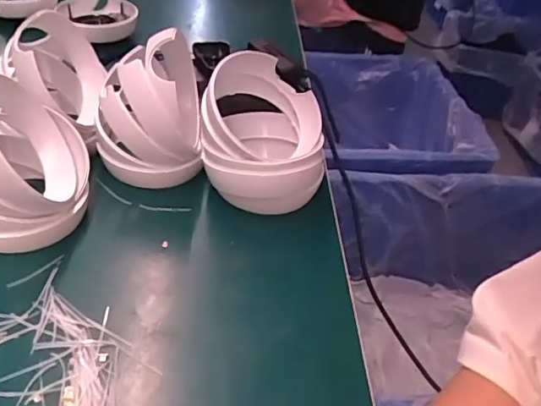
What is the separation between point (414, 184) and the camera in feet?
2.897

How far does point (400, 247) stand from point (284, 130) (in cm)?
48.3

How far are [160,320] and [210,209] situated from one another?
0.458 feet

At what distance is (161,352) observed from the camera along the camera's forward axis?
0.375 metres

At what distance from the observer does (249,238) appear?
48.8 centimetres

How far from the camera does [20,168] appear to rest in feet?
1.636

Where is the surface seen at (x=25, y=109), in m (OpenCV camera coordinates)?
(-0.220, -0.084, 0.454)

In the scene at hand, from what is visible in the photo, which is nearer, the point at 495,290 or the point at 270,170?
the point at 495,290

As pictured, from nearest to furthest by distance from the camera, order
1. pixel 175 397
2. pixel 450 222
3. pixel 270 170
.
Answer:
pixel 175 397, pixel 270 170, pixel 450 222

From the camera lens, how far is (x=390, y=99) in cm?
132.6

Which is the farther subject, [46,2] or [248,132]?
[46,2]

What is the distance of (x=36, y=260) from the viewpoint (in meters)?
0.430

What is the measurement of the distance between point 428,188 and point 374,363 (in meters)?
0.326

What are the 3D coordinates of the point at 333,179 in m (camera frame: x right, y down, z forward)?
(0.104, -0.039, 0.859)

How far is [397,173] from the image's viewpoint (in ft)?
2.929

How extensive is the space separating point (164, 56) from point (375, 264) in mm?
612

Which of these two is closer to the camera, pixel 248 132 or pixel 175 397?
pixel 175 397

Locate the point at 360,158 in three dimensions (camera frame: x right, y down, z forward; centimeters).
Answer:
(15.8, -7.8, 91.7)

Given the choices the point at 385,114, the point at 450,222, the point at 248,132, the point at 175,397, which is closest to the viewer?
the point at 175,397

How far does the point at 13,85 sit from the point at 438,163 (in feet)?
2.391

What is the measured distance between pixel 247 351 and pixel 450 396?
14.7cm

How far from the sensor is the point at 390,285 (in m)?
1.005

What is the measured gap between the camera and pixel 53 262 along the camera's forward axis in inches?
16.69
